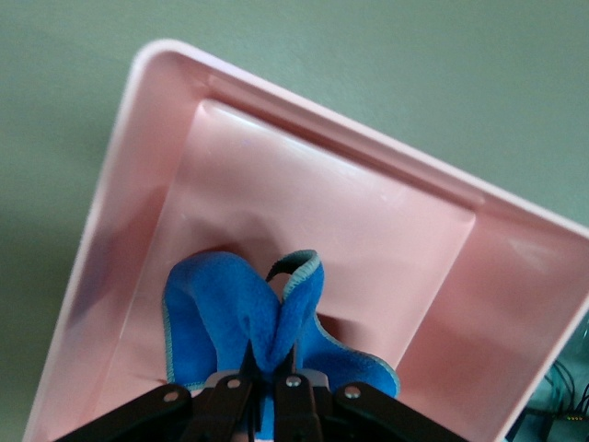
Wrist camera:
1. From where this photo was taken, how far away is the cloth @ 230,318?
The distance from the camera to the cloth @ 230,318 is 0.139 m.
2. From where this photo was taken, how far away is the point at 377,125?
The distance from the camera to the point at 377,125 is 0.248 m.
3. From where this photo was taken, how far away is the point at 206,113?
The distance from the camera to the point at 206,113 is 0.233 m.
